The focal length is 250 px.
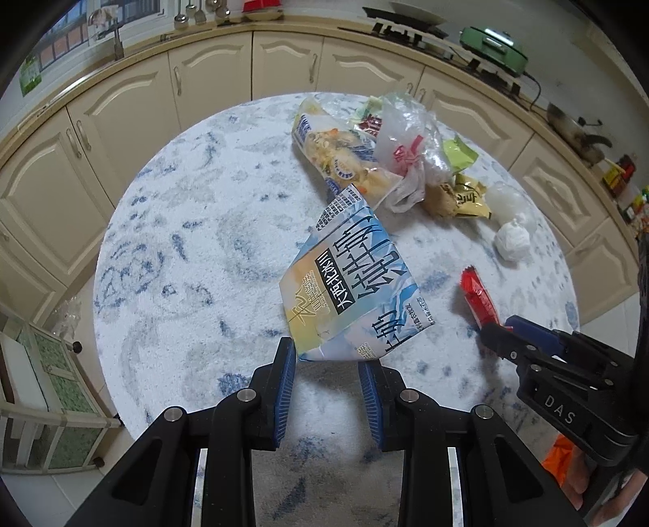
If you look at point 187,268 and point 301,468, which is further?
point 187,268

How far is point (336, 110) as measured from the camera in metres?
0.310

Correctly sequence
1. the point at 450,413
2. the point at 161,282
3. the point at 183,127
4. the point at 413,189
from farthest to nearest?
the point at 183,127, the point at 413,189, the point at 161,282, the point at 450,413

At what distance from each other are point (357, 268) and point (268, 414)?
6.3cm

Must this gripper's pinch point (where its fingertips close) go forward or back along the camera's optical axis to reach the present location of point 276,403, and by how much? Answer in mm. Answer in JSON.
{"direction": "back", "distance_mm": 56}

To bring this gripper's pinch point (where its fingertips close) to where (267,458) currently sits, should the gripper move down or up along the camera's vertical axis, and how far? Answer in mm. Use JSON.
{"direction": "down", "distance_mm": 67}

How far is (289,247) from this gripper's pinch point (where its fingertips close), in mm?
85

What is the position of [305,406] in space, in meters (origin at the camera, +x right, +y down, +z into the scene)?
(-0.011, 0.073, 0.137)

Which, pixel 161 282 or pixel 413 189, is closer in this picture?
pixel 161 282

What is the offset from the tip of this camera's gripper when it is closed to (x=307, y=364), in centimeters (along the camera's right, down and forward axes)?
(-1.0, 1.4, 1.7)

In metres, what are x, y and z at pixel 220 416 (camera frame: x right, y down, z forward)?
(-0.031, 0.040, 0.063)

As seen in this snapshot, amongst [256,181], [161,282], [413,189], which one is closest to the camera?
[161,282]

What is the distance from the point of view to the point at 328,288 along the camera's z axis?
10.7cm

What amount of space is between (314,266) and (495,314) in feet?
0.494

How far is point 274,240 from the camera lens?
185 millimetres

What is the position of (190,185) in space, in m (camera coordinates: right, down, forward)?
(-0.129, -0.094, 0.202)

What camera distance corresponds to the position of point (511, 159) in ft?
1.901

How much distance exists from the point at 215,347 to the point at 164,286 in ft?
0.203

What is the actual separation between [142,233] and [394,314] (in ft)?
0.683

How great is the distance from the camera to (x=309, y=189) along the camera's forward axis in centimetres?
21.6

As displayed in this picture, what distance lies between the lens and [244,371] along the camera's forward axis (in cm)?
14.0

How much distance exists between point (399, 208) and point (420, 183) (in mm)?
28

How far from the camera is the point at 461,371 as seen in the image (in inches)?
6.36

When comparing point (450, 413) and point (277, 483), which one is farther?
point (277, 483)

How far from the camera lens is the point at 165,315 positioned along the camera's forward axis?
0.147 m

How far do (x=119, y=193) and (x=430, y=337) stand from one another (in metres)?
1.224

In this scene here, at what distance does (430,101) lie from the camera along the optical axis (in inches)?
24.51
